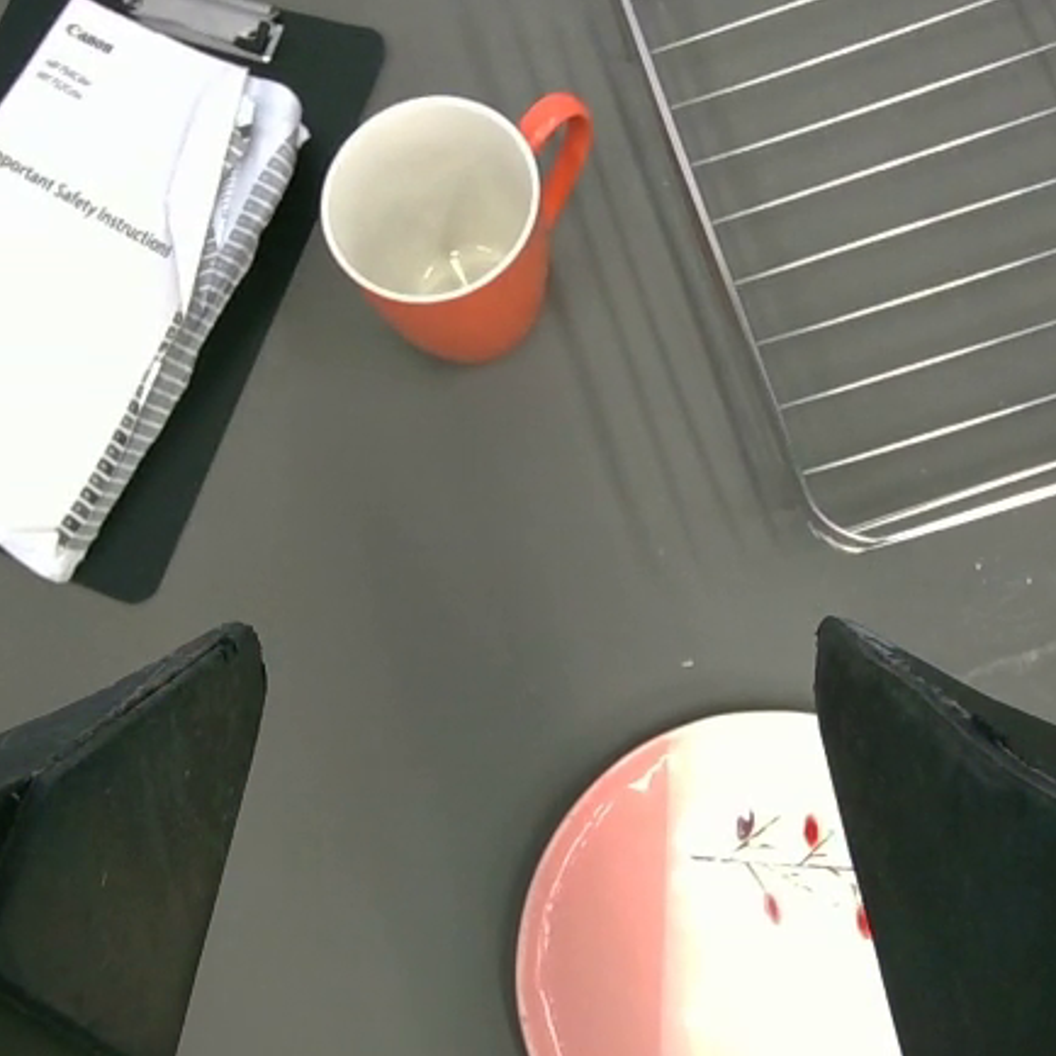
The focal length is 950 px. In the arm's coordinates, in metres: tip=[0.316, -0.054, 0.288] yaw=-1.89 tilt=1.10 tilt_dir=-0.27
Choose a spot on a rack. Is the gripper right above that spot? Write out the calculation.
Rack: pixel (979, 205)
Where the gripper would land: (612, 708)
Offset right in the image ≈ 0.172 m
Offset up in the image ≈ 0.222 m
Image right, in the arm's axes = (cos(yaw), sin(yaw)) = (cos(-1.89), sin(-1.89)) = (-0.314, -0.949)
Image up, in the arm's axes = (-sin(yaw), cos(yaw)) = (0.949, -0.314)
Move = offset right · image right + offset up · image up = 0.172 · (-0.314, -0.949) + 0.222 · (0.949, -0.314) = (0.157, -0.233) m
Target = tip + move = (0.316, -0.054) + (0.157, -0.233) = (0.473, -0.287) m
Distance to move = √(0.157² + (-0.233)²) = 0.281 m
Lined up (within 0.02 m)? 0.281 ≥ 0.02, so no
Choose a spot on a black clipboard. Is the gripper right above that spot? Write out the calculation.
Black clipboard: pixel (200, 453)
Where the gripper would land: (612, 708)
Offset right in the image ≈ -0.193 m
Offset up in the image ≈ 0.121 m
Image right, in the arm's axes = (cos(yaw), sin(yaw)) = (cos(-1.89), sin(-1.89)) = (-0.314, -0.949)
Image up, in the arm's axes = (-sin(yaw), cos(yaw)) = (0.949, -0.314)
Move = offset right · image right + offset up · image up = -0.193 · (-0.314, -0.949) + 0.121 · (0.949, -0.314) = (0.175, 0.145) m
Target = tip + move = (0.316, -0.054) + (0.175, 0.145) = (0.491, 0.091) m
Distance to move = √(0.175² + 0.145²) = 0.227 m
Lined up (within 0.02 m)? 0.227 ≥ 0.02, so no
